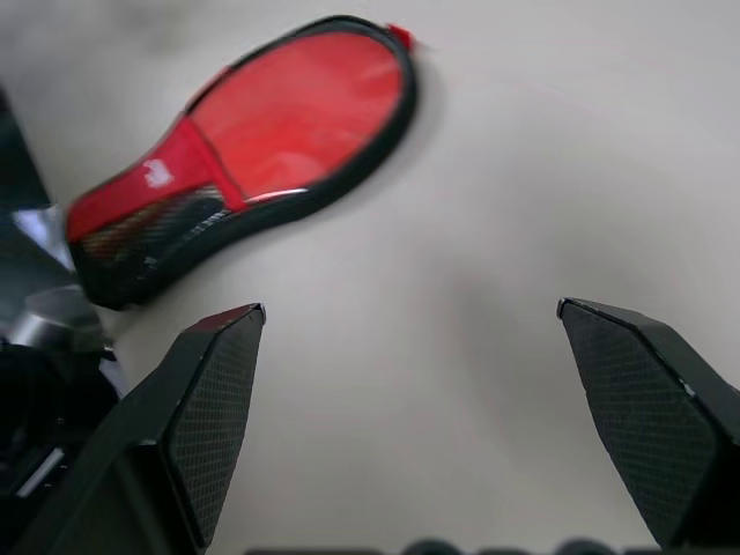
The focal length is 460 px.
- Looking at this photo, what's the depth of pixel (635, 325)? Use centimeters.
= 7.8
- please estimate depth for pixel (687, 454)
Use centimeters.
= 6.4
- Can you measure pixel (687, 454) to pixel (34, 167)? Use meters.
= 0.504
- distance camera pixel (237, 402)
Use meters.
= 0.085
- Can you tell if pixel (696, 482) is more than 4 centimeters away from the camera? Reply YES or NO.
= YES
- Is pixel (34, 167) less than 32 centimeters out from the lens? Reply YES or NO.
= NO
